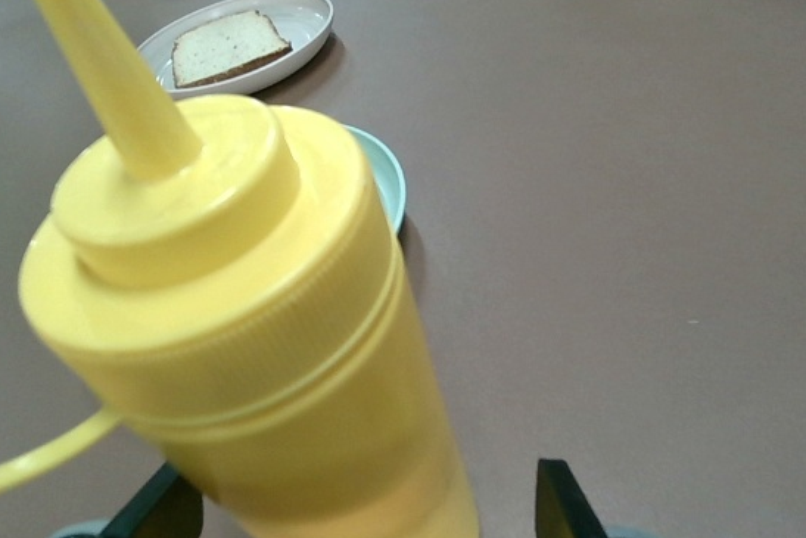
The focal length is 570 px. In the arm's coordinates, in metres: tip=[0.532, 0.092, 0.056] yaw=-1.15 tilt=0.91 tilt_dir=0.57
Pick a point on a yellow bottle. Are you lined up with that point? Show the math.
Yellow bottle: pixel (212, 269)
Going straight down, the gripper lands at: (374, 472)
Gap right in the image ≈ 0.002 m
Gap up in the image ≈ -0.015 m, after correcting for the viewing angle (in raw pixels, the point is above the landing spot)
Image right, in the arm's axes = (cos(yaw), sin(yaw)) = (cos(-1.15), sin(-1.15)) = (0.408, -0.913)
Image up, in the arm's axes = (-sin(yaw), cos(yaw)) = (0.913, 0.408)
Move = gap right × image right + gap up × image up = 0.002 × (0.408, -0.913) + (-0.015) × (0.913, 0.408) = (-0.013, -0.008) m
Goal = tip + move = (0.532, 0.092) + (-0.013, -0.008) = (0.519, 0.084) m
Length of the move = √((-0.013)² + (-0.008)²) = 0.015 m
Lined up (within 0.02 m)? 0.015 < 0.02, so yes
